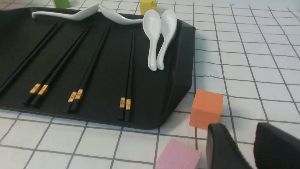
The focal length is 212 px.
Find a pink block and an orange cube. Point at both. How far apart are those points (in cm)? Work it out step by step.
Pink block: at (177, 155), depth ≈ 22.9 cm
Orange cube: at (206, 109), depth ≈ 26.2 cm
Offset across the image ≈ 6.0 cm
Depth offset = 26.2 − 22.9 = 3.3 cm
Distance = √(offset across the image² + depth offset²) = √(6.0² + 3.3²) = 6.8 cm
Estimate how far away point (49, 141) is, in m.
0.282
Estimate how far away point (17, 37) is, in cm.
47.7
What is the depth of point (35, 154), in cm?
26.9
